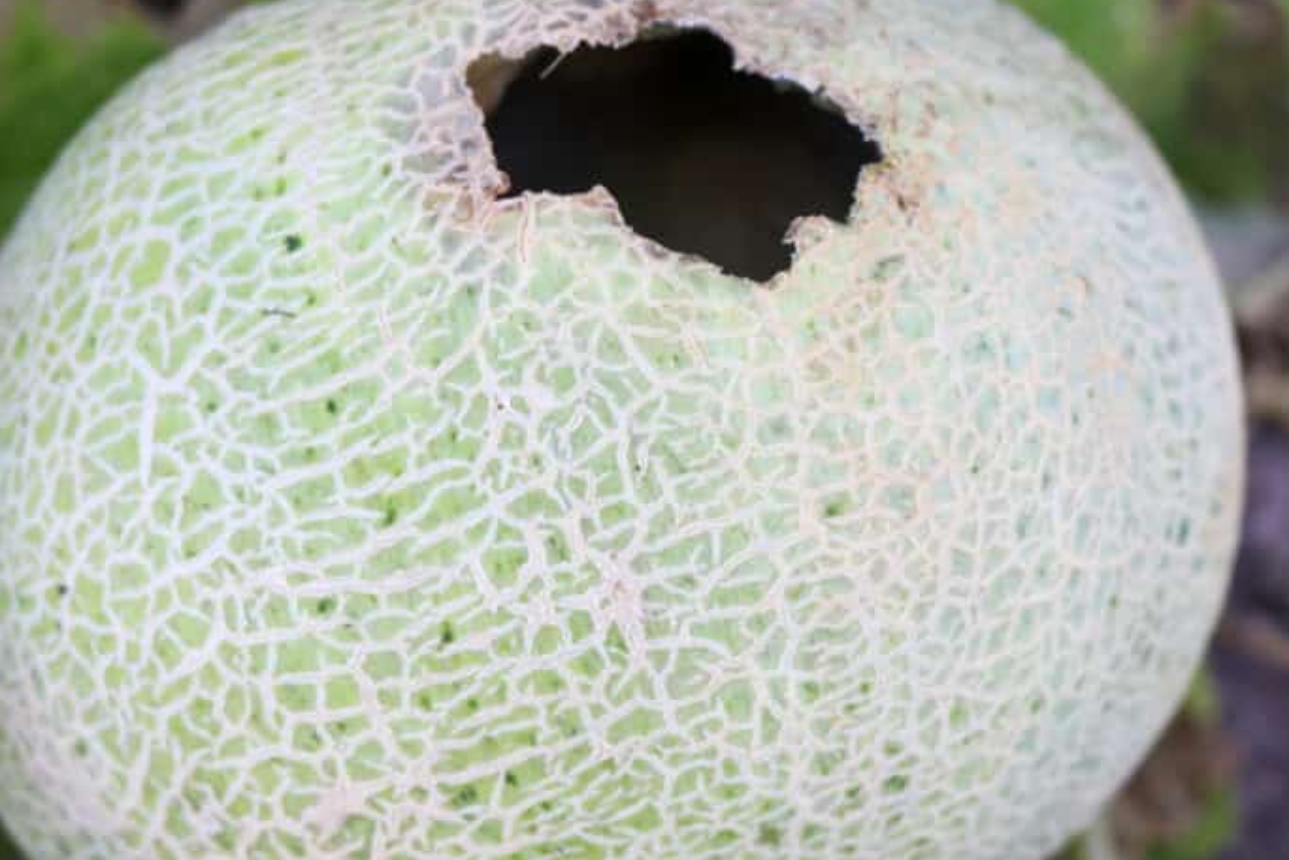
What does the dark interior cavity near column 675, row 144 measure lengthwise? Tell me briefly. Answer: Probably 1.8 in.
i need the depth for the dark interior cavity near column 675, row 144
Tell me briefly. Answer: Close to 14.5 in.
